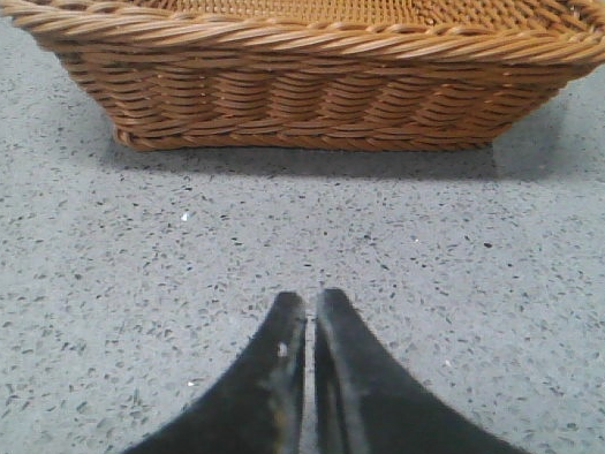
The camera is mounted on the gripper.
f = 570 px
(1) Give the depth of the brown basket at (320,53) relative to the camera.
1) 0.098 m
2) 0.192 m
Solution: 2
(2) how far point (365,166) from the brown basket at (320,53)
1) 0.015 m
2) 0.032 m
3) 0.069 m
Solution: 3
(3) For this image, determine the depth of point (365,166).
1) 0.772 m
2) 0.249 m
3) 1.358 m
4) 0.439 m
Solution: 2
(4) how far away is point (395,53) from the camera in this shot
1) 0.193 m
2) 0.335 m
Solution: 1
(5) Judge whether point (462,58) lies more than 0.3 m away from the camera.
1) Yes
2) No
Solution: 2
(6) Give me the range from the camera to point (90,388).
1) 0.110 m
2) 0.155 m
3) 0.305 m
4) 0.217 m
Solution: 2
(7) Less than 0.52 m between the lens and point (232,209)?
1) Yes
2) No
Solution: 1
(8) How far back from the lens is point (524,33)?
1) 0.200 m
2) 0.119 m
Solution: 1
